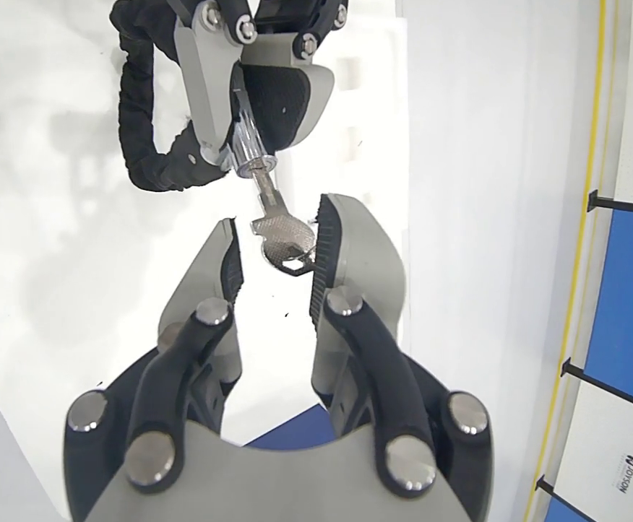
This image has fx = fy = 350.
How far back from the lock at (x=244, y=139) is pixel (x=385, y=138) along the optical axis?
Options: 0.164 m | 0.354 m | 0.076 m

0.354 m

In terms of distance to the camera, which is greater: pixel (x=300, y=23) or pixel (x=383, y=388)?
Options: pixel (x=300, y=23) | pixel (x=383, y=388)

pixel (x=300, y=23)

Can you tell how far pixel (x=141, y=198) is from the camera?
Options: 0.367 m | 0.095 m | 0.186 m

0.367 m

